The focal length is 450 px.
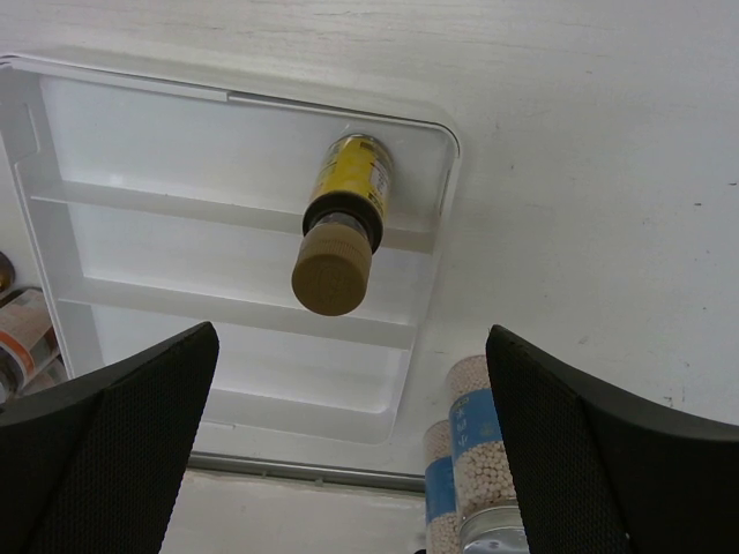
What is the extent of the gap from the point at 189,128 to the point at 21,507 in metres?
0.268

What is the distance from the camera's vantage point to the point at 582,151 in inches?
11.30

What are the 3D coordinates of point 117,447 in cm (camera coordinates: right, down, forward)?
(-5.2, 3.3, 9.2)

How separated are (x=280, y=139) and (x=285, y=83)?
3.3 centimetres

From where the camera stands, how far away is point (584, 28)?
0.832 ft

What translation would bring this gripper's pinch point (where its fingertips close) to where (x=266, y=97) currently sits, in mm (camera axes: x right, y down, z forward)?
(-50, -117, 94)

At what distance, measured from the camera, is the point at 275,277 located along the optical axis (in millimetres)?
343

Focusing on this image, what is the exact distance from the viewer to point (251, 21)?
265 mm

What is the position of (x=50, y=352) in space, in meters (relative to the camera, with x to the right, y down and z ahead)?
(-0.257, 0.055, 0.360)

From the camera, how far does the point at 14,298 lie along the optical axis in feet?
1.193

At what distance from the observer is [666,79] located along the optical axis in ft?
0.862

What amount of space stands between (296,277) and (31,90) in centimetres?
24.1

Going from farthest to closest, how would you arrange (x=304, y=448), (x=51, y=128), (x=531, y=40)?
(x=304, y=448) > (x=51, y=128) > (x=531, y=40)

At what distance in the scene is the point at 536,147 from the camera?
288 millimetres

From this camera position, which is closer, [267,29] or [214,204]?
[267,29]

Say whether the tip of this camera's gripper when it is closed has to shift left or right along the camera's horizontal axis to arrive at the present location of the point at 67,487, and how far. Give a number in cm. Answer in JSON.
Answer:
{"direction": "left", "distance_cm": 4.6}

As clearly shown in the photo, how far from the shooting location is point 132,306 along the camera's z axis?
0.350m

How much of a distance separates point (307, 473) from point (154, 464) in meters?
0.390

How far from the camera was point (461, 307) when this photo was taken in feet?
1.151

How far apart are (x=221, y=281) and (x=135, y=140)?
11.3 centimetres

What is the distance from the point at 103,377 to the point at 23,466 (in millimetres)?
31

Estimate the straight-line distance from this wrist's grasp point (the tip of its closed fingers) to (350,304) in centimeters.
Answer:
2.2

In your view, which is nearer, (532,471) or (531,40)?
(532,471)

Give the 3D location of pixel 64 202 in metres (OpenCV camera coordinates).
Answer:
(-0.212, -0.057, 0.311)

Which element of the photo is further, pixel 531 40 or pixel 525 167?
pixel 525 167

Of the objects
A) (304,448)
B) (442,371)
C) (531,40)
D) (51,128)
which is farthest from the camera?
(304,448)

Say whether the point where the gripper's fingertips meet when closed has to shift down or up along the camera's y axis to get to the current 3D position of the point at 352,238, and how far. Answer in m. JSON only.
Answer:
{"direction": "up", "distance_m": 0.034}
